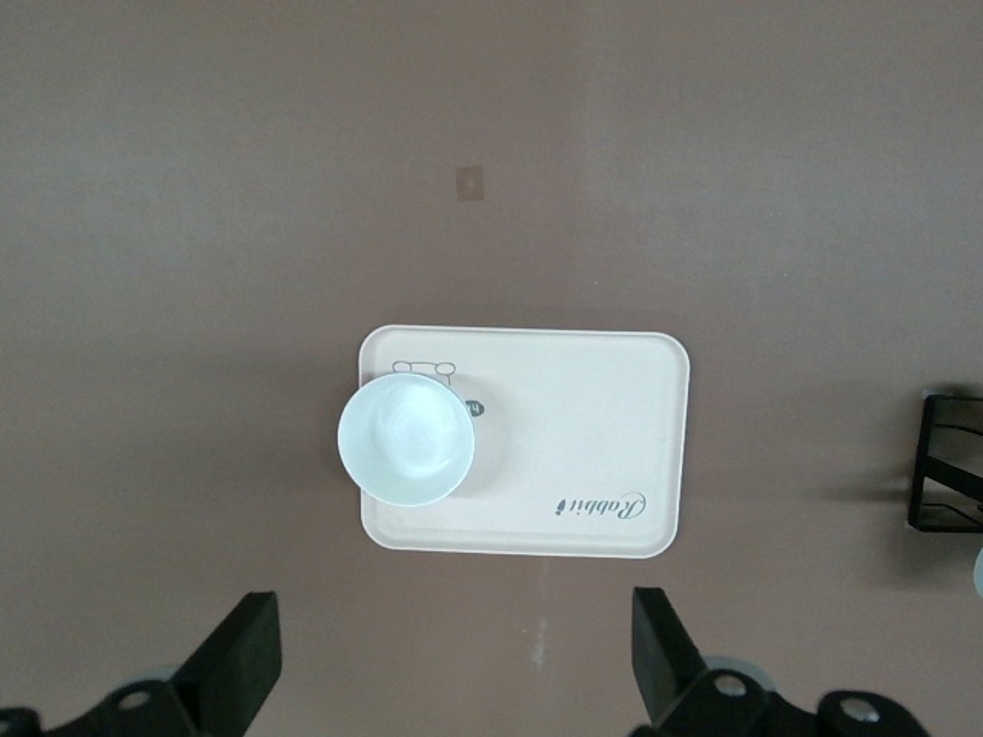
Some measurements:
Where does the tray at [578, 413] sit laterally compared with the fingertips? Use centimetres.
8.7 cm to the right, approximately.
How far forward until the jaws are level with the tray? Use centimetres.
39.9 cm in the pointing direction.
